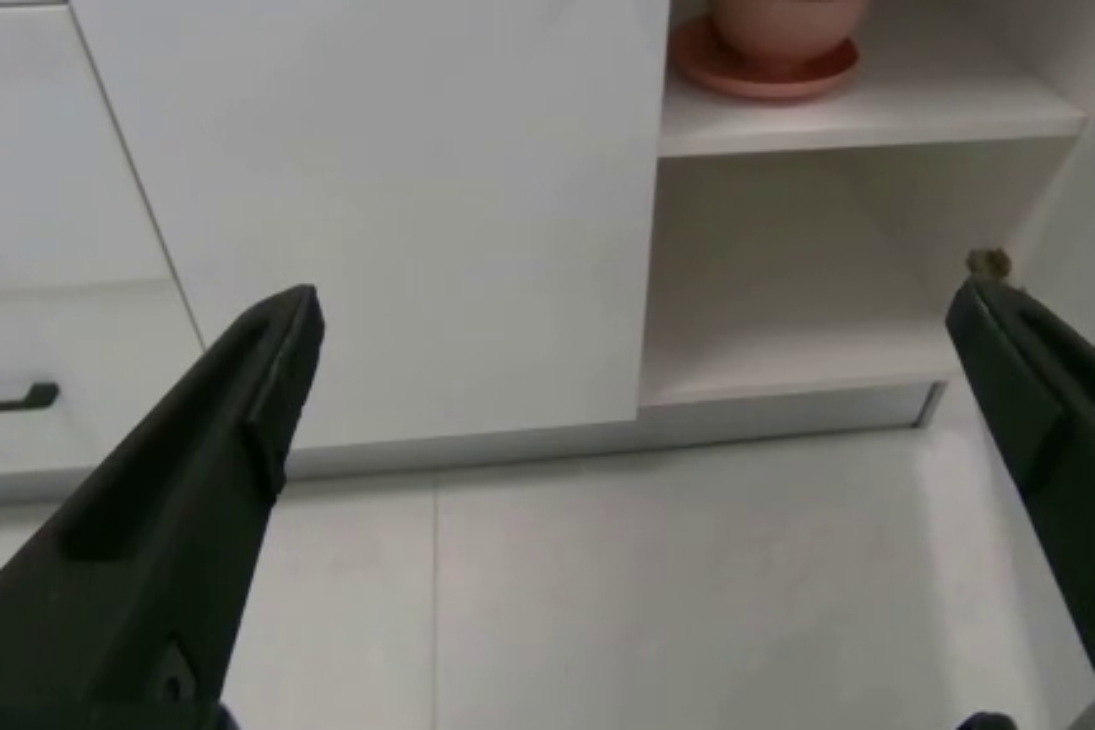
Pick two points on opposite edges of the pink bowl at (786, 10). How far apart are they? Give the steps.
Physical size ≈ 12.3 cm
Endpoints: (713, 10), (865, 10)
Size in pixels = 865 - 713 = 152 px
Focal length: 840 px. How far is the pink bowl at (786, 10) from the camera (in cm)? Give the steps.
Depth = focal length · physical size / size in pixels = 840 · 12.3 / 152 = 68.0 cm
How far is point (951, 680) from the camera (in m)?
0.74
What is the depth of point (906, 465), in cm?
90.2
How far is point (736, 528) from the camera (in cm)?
84.4
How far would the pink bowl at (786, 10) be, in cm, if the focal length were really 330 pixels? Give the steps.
Depth = focal length · physical size / size in pixels = 330 · 12.3 / 152 = 26.7 cm
